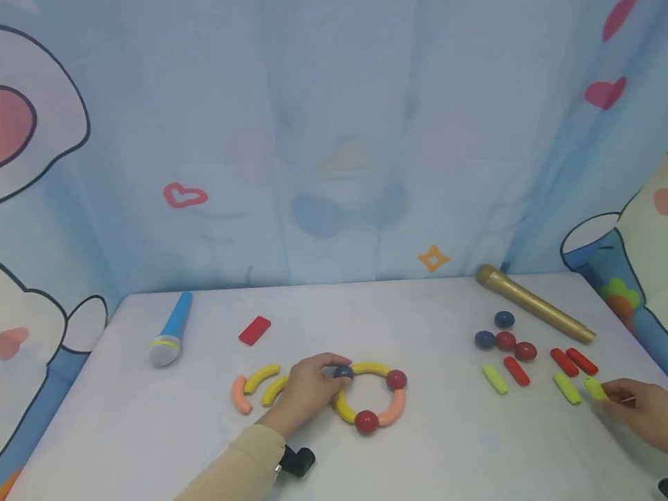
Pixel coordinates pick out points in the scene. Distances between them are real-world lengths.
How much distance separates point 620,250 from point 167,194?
0.877 meters

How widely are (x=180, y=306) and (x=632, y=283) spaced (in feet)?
2.941

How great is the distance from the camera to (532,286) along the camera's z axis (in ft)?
2.505

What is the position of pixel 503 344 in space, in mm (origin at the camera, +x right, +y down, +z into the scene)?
(296, 183, 591)

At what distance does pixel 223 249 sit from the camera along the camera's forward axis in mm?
695

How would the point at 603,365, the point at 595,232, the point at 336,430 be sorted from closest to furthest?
the point at 336,430
the point at 603,365
the point at 595,232

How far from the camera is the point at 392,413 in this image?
523mm

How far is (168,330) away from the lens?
2.148 feet

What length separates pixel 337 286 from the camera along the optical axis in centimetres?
77.6

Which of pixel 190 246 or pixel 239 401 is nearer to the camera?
pixel 239 401

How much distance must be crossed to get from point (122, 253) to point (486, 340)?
0.692 metres

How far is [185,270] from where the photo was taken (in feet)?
2.386

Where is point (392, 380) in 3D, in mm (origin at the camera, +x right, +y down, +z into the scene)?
(96, 236, 555)

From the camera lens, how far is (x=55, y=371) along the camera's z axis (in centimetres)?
55.6

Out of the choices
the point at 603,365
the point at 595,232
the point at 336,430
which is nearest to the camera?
the point at 336,430

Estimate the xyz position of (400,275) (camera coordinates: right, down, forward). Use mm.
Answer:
(147, 61, 757)

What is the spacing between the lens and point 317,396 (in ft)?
1.588

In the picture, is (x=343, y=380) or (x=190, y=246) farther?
(x=190, y=246)

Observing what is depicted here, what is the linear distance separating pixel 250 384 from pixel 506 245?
0.573m

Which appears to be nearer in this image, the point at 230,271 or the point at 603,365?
the point at 603,365

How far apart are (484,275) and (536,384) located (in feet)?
0.795

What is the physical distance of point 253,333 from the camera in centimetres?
65.1

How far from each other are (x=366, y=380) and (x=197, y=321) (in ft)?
1.152
